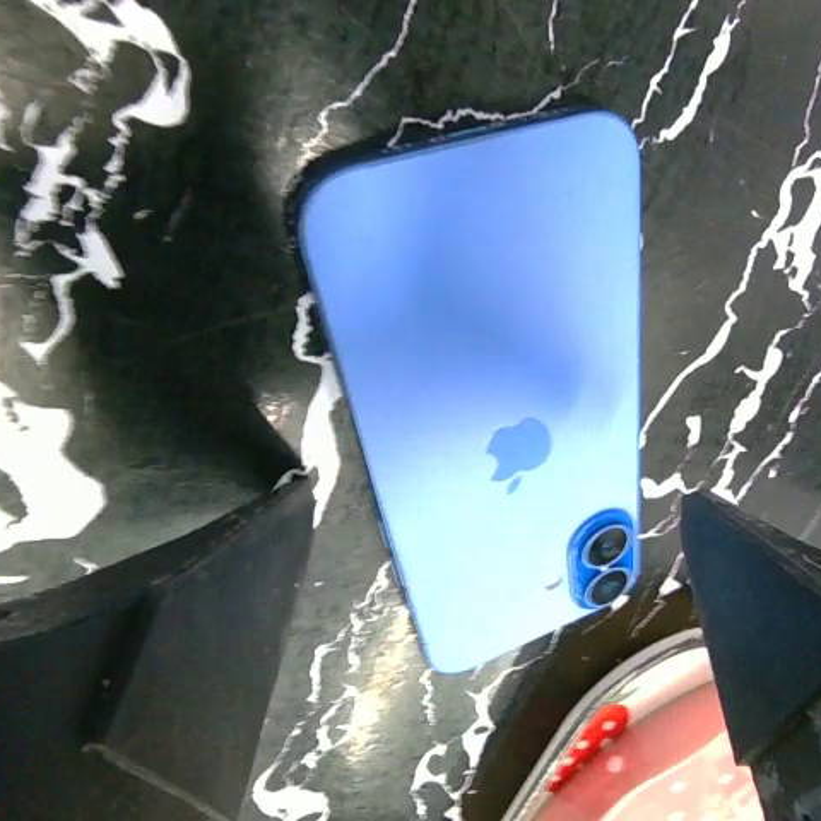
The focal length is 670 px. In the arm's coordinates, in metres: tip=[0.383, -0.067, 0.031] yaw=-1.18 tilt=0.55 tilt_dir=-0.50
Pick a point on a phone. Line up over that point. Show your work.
Phone: at (483, 377)
Where the gripper would land: (470, 472)
Offset right in the picture ≈ 0.003 m
Offset up in the picture ≈ 0.025 m
Picture right, in the arm's axes = (cos(yaw), sin(yaw)) = (cos(-1.18), sin(-1.18)) = (0.381, -0.925)
Picture up, in the arm's axes = (-sin(yaw), cos(yaw)) = (0.925, 0.381)
Move = offset right × picture right + offset up × picture up = 0.003 × (0.381, -0.925) + 0.025 × (0.925, 0.381) = (0.024, 0.007) m
Target = tip + move = (0.383, -0.067) + (0.024, 0.007) = (0.407, -0.060) m
Length of the move = √(0.024² + 0.007²) = 0.025 m
Lined up before moving (within 0.02 m)? 0.025 ≥ 0.02, so no
